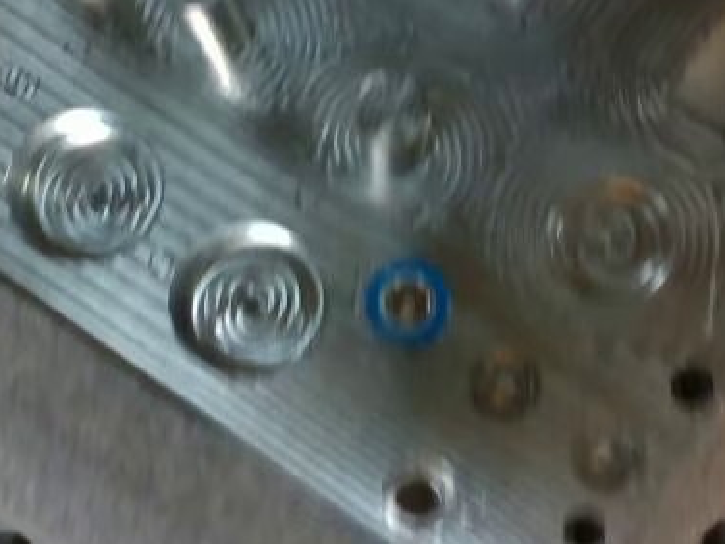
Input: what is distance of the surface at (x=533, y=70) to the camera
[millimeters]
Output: Approx. 305 millimeters
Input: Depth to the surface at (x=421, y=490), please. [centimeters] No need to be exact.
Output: Approx. 30 centimeters
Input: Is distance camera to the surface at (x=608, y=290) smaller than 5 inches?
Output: No
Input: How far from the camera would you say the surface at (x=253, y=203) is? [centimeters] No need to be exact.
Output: Approx. 30 centimeters
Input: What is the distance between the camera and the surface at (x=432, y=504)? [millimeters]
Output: Approx. 295 millimeters
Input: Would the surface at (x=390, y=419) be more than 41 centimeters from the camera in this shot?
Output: No
